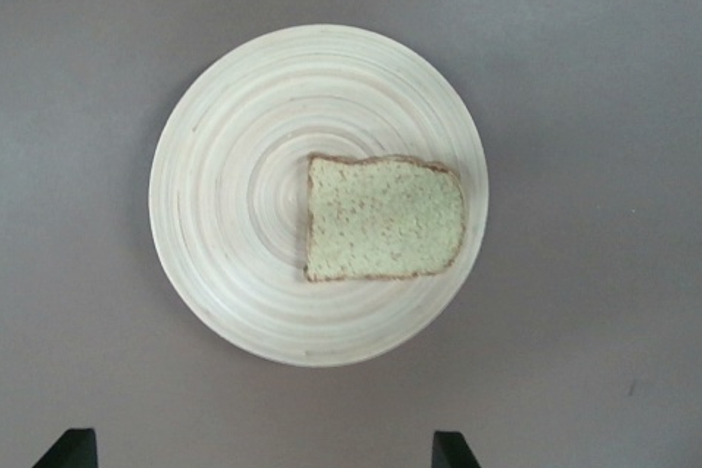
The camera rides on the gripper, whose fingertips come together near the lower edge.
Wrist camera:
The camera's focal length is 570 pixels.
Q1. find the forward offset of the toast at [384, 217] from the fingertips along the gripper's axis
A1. 36.1cm

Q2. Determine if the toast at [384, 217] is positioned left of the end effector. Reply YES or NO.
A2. NO

